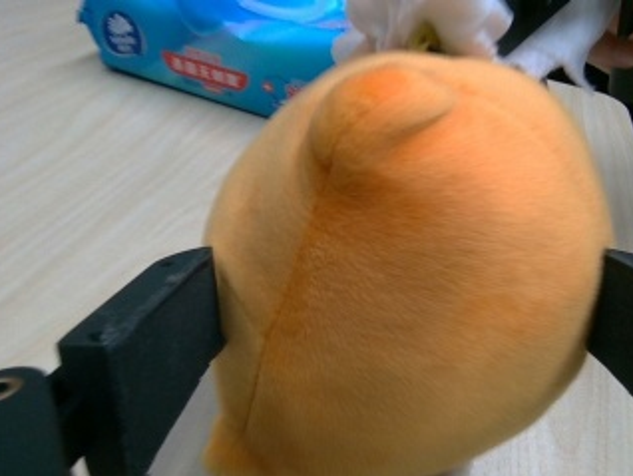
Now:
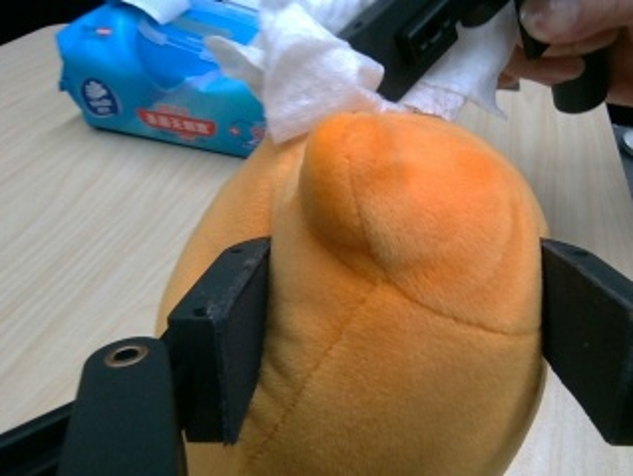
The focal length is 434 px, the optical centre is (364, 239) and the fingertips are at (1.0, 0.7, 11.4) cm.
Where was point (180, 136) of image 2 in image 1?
[205, 87]
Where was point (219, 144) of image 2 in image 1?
[247, 100]
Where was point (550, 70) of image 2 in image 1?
[623, 54]
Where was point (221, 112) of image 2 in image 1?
[257, 65]
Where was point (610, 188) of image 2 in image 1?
out of view
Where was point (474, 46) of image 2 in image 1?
[578, 13]
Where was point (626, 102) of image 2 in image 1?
out of view
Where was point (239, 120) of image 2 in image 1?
[275, 76]
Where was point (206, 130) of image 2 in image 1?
[236, 83]
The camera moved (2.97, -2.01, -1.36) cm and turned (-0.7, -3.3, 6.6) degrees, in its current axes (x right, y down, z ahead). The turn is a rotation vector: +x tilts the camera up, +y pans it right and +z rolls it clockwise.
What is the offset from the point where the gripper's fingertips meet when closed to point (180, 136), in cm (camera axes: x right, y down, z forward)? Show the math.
In image 1: (205, 87)
Lens distortion: small
With the camera's turn undone = (205, 87) rotated by (0.7, 3.3, -6.6) degrees = (216, 102)
Parallax in x = 216 − 180 = 36 px
Pixels from centre = 216 − 364 = -148 px
Depth = (focal length × move right − pixels from centre × move ahead) / parallax = (434 × 2.97 − (-148) × (-1.36)) / 36 = (1288.98 − 201.28) / 36 = 1087.7 / 36 = 30.2 cm
Right of the camera ≈ -13.0 cm
Down from the camera ≈ -7.2 cm
From the fingertips = (right, down, depth) − fingertips = (-13.0, -7.2, 30.2) − (1.0, 0.7, 11.4) = (-14.0, -7.9, 18.8) cm
Would closing now pinch that exact spot? no
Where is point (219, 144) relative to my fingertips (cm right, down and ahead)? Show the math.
In image 1: (247, 100)
Lens distortion: small
With the camera's turn undone = (247, 100) rotated by (0.7, 3.3, -6.6) degrees = (258, 109)
Parallax in x = 258 − 219 = 39 px
Pixels from centre = 258 − 364 = -106 px
Depth = (focal length × move right − pixels from centre × move ahead) / parallax = (434 × 2.97 − (-106) × (-1.36)) / 39 = (1288.98 − 144.16) / 39 = 1144.82 / 39 = 29.4 cm
Right of the camera = (x − centre x) × depth / focal length = (219 − 364) × 29.4 / 434 = -9.8 cm
Down from the camera = (y − centre y) × depth / focal length = (144 − 239) × 29.4 / 434 = -6.4 cm
From the fingertips = (right, down, depth) − fingertips = (-9.8, -6.4, 29.4) − (1.0, 0.7, 11.4) = (-10.8, -7.1, 18.0) cm
Would closing now pinch that exact spot? no
